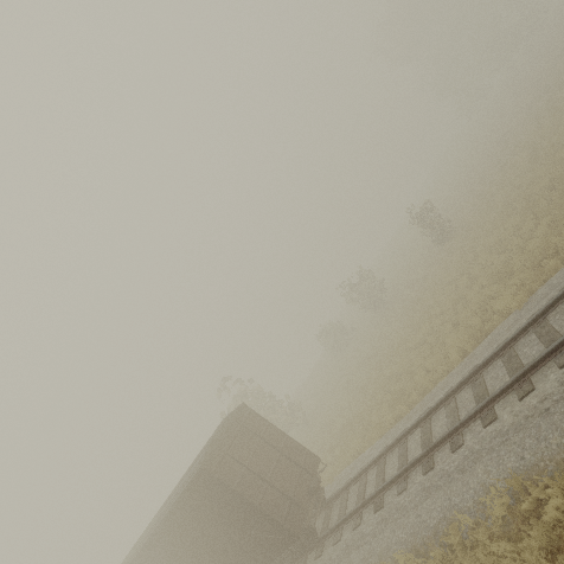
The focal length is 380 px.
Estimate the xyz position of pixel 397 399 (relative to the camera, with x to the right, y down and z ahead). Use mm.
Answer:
(4710, 4874, 15217)

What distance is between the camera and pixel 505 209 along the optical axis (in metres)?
18.8

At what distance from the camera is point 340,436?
1902 cm

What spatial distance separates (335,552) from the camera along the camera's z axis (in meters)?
10.8

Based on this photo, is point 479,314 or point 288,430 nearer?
point 479,314

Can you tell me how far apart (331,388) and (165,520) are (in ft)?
57.4

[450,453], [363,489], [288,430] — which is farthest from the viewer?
[288,430]

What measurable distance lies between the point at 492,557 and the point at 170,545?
10976 mm

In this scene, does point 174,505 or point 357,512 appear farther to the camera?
point 174,505

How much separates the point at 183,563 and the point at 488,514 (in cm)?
1104

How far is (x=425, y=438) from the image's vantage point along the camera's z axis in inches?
412

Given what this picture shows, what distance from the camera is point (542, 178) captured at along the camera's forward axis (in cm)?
1703

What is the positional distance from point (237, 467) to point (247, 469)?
344 mm

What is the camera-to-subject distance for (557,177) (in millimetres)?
15390

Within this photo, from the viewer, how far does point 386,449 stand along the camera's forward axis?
11.8 metres

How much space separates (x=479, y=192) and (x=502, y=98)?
26461mm

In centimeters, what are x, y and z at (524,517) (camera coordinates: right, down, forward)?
(450, 439, 680)

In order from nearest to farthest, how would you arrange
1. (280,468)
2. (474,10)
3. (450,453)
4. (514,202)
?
(450,453), (280,468), (514,202), (474,10)

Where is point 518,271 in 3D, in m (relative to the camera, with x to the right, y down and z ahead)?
(7.96, -0.27, 13.02)

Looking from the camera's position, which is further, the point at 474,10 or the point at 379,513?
the point at 474,10

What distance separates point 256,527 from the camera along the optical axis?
1123cm

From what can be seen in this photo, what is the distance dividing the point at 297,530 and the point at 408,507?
3.72 metres

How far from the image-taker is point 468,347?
40.7 feet
